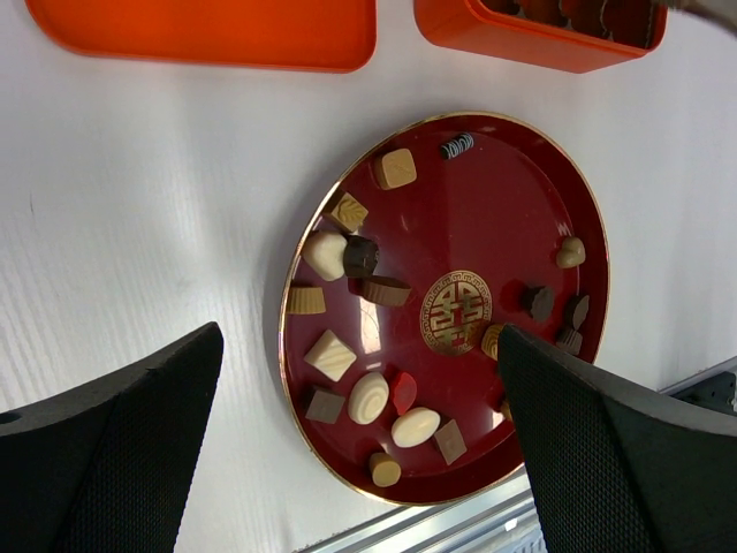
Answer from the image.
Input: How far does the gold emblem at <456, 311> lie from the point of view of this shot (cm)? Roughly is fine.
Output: 36
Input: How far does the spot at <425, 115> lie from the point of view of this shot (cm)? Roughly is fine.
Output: 32
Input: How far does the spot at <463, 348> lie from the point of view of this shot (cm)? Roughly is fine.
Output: 37
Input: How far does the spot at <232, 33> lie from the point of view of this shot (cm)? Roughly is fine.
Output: 26
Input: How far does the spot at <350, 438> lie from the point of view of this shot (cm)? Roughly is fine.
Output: 33
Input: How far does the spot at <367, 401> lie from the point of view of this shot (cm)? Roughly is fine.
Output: 33
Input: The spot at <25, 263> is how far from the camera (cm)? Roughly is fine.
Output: 23
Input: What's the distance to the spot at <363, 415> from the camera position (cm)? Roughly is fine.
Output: 33
